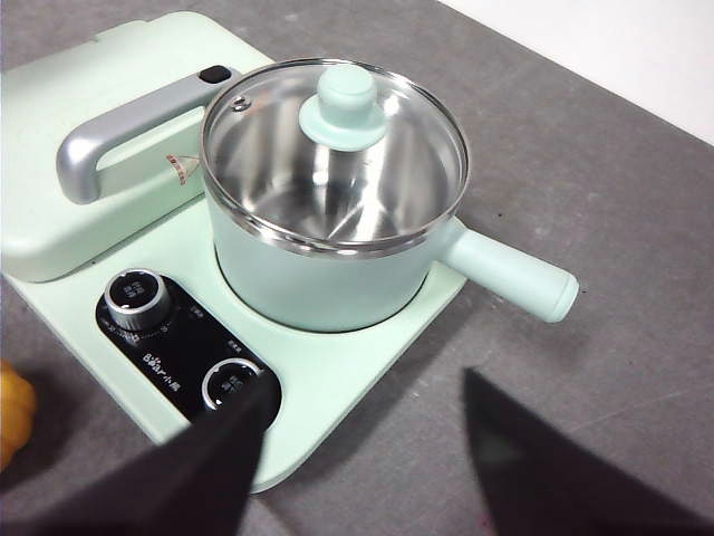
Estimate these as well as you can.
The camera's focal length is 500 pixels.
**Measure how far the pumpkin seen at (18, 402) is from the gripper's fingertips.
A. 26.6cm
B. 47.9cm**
A

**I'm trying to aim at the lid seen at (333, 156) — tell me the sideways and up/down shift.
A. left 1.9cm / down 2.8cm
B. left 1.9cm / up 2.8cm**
B

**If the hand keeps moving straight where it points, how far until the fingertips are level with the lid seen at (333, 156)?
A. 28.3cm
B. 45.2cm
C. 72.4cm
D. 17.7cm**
D

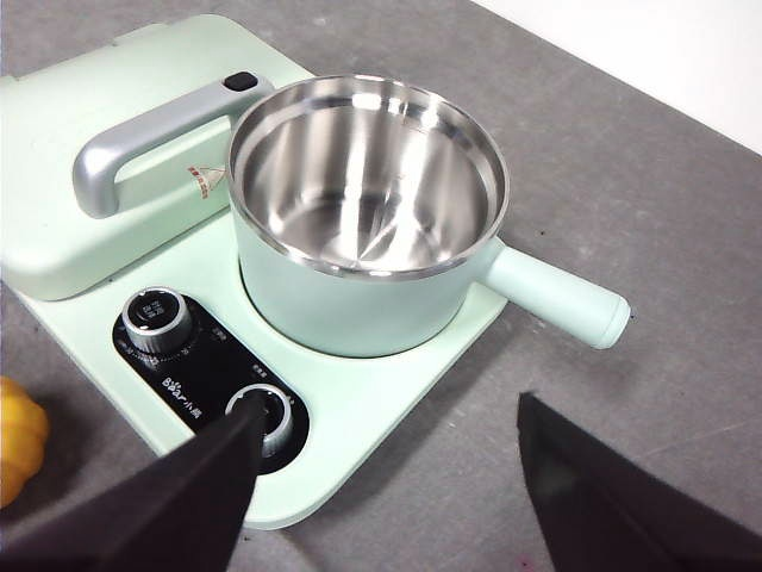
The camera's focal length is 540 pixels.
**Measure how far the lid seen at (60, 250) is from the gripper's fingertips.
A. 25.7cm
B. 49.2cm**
A

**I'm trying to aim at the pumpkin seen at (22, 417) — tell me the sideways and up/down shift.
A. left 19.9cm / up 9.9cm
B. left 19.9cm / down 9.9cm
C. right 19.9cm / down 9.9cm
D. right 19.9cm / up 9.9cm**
B

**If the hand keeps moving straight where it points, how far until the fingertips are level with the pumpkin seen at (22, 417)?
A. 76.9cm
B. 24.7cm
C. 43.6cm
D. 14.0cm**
D

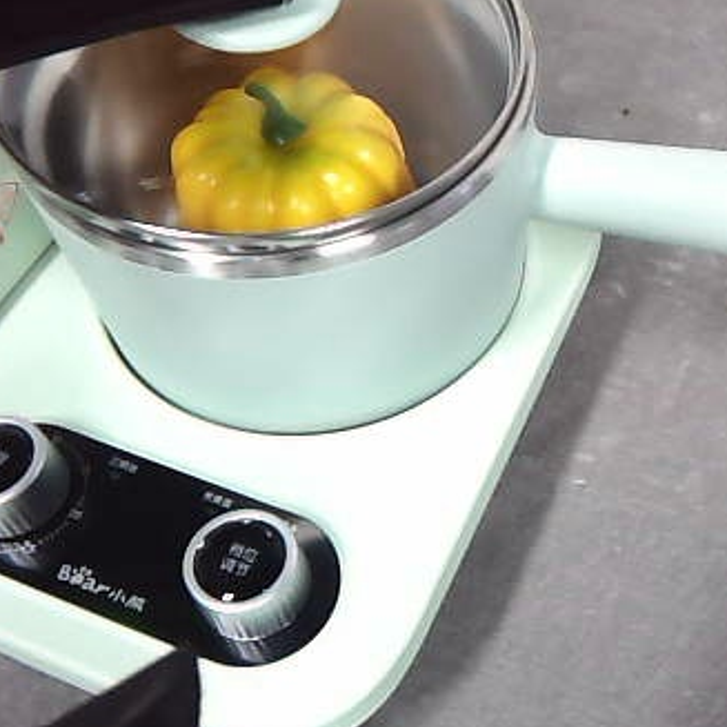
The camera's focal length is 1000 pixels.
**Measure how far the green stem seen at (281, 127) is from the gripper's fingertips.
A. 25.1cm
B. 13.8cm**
A

